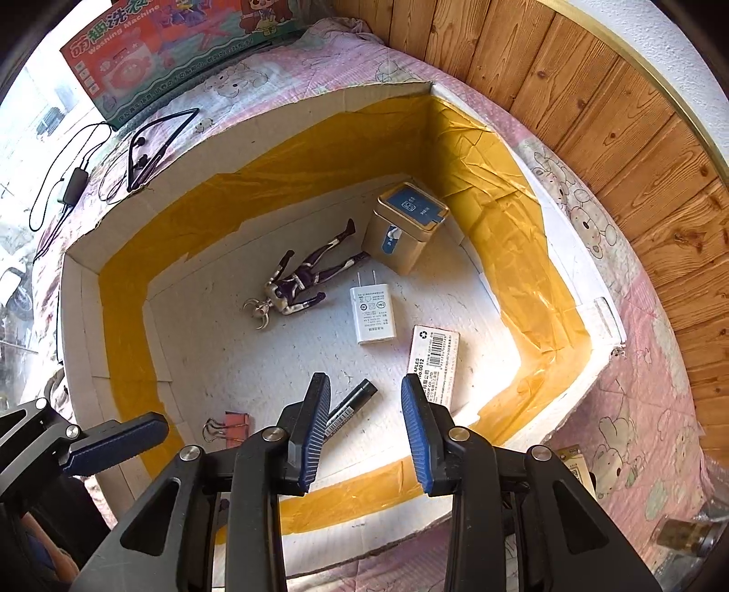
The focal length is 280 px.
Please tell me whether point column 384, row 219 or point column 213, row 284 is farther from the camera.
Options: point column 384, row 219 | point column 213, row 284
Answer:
point column 213, row 284
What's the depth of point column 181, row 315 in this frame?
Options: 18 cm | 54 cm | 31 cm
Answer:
18 cm
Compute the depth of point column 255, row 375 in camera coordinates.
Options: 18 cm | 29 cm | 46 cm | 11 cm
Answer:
18 cm
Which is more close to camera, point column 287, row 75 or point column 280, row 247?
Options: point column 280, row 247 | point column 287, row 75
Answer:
point column 280, row 247
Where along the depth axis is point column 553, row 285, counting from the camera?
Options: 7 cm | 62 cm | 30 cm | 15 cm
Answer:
15 cm
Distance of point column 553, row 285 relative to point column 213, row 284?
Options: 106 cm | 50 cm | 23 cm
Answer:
23 cm
